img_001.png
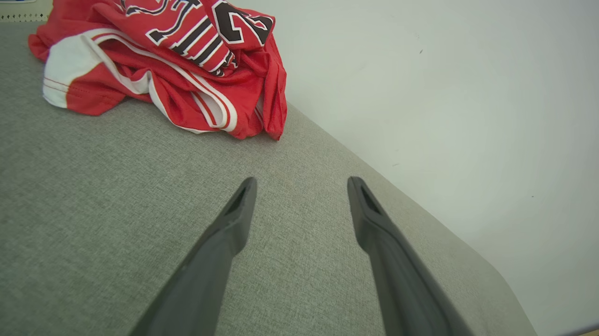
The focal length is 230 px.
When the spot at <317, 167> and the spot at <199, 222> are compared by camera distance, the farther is the spot at <317, 167>.
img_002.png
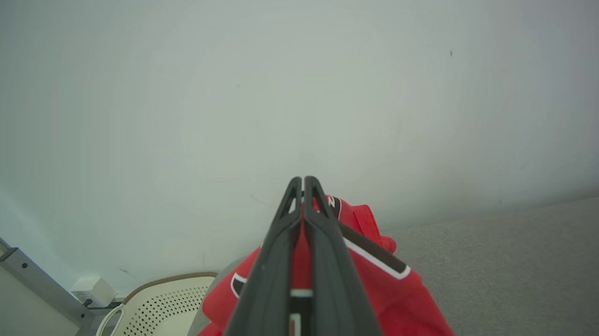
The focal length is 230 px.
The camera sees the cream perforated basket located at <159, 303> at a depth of 582 millimetres.
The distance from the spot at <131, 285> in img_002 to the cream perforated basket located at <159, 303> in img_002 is 92 millimetres.
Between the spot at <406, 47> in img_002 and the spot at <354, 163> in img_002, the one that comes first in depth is the spot at <406, 47> in img_002.
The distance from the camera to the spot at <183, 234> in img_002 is 501 millimetres.
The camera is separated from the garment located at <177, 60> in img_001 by 190 millimetres.
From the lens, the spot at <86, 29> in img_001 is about 175 millimetres away.
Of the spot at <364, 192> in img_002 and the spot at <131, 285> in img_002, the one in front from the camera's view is the spot at <364, 192> in img_002.
